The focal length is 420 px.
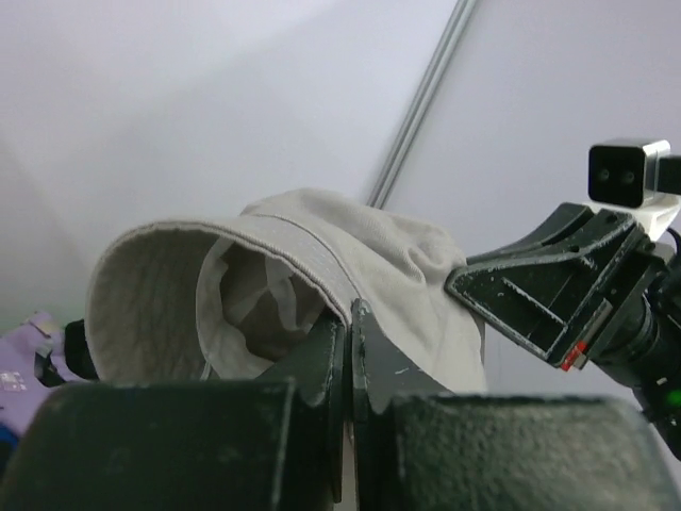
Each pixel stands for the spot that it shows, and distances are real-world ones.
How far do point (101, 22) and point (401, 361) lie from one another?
56.1cm

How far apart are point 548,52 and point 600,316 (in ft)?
2.192

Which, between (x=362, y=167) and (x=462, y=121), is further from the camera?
(x=362, y=167)

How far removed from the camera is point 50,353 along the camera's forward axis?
478 mm

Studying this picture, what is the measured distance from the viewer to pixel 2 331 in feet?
1.920

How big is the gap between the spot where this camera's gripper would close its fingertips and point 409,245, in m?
0.067

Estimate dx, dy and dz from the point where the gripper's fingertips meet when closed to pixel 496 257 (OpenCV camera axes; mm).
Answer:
(89, -19, 99)

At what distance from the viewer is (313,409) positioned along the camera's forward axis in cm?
4.2

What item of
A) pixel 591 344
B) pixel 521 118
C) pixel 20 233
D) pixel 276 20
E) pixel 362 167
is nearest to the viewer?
pixel 591 344

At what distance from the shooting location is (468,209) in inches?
33.51

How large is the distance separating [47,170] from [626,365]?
640 mm

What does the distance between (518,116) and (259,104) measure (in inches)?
18.79

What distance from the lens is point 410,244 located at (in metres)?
0.208

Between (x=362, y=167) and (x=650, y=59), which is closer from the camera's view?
(x=650, y=59)

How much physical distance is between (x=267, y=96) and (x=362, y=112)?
0.750 feet

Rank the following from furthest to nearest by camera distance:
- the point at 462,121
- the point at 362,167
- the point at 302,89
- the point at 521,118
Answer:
1. the point at 362,167
2. the point at 462,121
3. the point at 521,118
4. the point at 302,89

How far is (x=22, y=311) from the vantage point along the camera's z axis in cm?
58.9

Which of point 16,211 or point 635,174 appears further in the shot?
point 16,211

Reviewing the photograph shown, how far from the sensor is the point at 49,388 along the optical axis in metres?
0.451

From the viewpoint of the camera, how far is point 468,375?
21.0cm

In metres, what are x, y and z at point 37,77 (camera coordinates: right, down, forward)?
(-0.345, -0.200, 0.459)

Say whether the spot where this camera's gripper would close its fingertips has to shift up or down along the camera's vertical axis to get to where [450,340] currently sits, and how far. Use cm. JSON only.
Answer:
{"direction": "down", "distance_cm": 2.4}

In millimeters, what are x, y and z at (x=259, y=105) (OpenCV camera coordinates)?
(-140, -241, 666)

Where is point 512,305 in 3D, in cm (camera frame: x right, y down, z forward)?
(9.9, 2.9, 24.7)

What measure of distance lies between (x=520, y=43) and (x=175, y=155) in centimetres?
64.8

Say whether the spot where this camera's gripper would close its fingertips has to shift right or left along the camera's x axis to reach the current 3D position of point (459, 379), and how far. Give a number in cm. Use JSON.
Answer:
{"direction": "right", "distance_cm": 5.4}

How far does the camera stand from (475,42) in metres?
0.823
